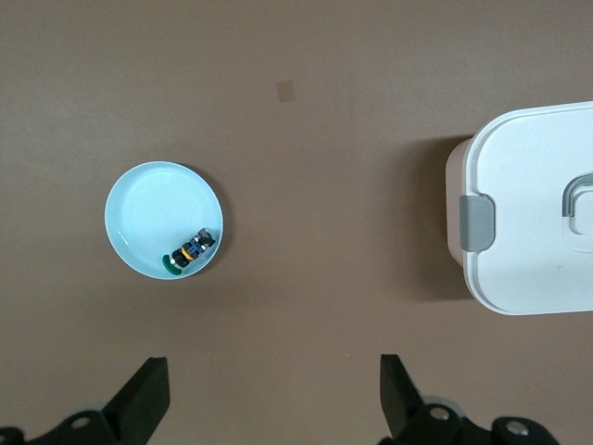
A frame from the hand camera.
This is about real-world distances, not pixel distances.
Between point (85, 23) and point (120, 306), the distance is 438 millimeters.
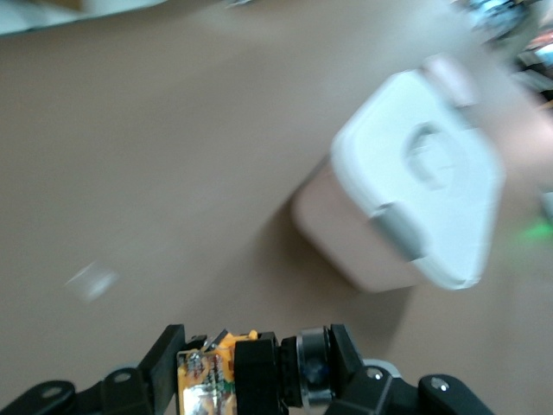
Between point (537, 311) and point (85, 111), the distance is 924 millimeters.
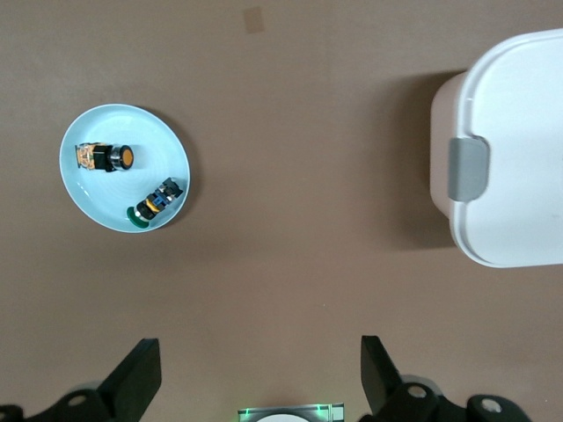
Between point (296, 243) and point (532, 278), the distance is 384 millimeters.
